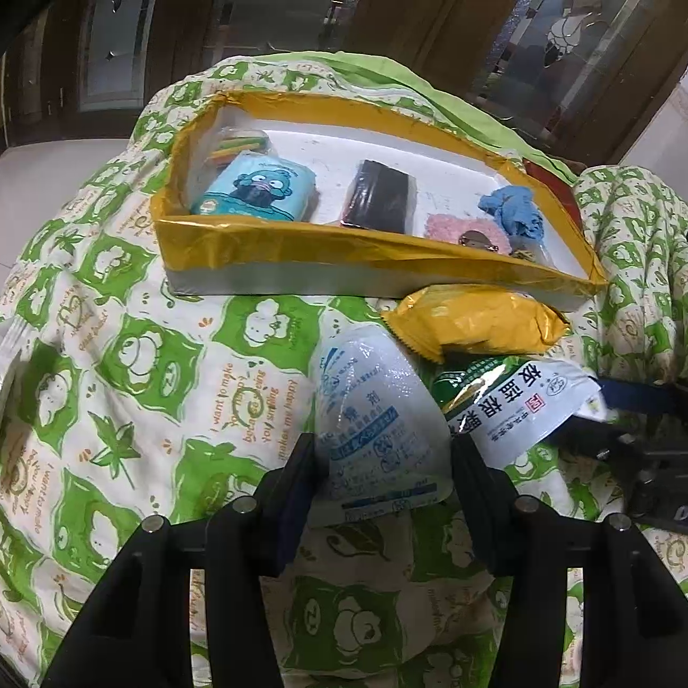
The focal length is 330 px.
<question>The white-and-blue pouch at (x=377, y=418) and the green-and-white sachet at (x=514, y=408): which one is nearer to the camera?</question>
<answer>white-and-blue pouch</answer>
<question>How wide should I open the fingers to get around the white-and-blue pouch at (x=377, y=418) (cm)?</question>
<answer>4.6</answer>
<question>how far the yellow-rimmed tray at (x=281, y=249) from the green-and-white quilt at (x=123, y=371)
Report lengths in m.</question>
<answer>0.082</answer>
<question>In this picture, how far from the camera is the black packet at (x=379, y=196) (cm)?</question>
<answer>17.4</answer>
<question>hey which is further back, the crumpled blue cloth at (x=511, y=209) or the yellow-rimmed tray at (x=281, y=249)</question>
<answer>crumpled blue cloth</answer>
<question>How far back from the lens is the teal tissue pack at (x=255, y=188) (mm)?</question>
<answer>144</answer>
